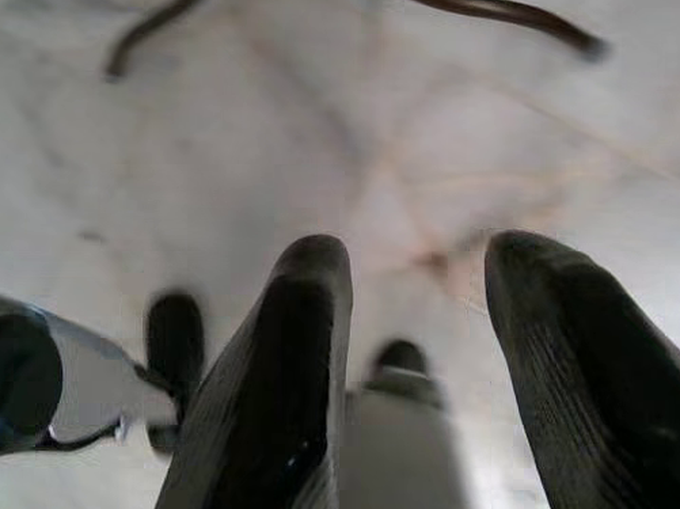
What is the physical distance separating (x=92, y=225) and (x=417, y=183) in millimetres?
458

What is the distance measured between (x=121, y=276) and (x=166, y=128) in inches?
8.51

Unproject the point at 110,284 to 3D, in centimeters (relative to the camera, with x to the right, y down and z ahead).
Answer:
(-30.7, 3.9, 75.1)

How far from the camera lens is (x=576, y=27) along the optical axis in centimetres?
58.3

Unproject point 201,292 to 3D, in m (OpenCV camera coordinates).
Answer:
(-0.177, 0.048, 0.714)

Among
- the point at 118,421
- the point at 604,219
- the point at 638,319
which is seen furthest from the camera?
the point at 604,219

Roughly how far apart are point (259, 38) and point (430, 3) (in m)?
0.32

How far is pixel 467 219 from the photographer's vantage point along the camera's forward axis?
2.090ft

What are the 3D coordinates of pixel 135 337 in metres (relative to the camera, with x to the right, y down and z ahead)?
(-0.263, 0.106, 0.724)

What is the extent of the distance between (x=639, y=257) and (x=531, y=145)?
17.2 centimetres

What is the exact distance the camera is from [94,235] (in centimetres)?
77.6

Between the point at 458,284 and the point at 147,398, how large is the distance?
1.137 feet

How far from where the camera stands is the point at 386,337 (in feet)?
2.12

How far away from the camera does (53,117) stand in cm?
82.3

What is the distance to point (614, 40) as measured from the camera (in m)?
0.63

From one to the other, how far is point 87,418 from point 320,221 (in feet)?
1.15

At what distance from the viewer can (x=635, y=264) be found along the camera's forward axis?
59.5 centimetres

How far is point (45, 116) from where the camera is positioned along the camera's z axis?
2.708 ft

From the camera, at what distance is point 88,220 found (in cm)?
78.4

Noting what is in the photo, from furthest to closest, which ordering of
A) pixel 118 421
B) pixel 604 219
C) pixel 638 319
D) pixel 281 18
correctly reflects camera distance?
1. pixel 281 18
2. pixel 604 219
3. pixel 118 421
4. pixel 638 319

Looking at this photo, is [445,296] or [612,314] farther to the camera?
[445,296]

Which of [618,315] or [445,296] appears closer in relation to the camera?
[618,315]
